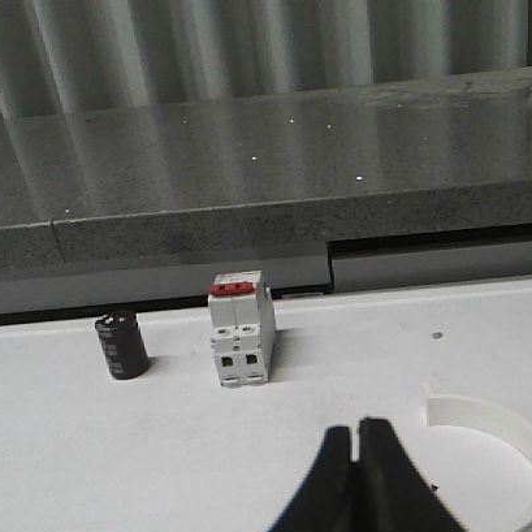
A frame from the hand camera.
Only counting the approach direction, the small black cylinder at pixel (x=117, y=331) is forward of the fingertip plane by 338 mm.
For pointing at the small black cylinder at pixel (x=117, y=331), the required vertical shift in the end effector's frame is down.
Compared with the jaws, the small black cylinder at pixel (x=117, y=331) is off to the left.
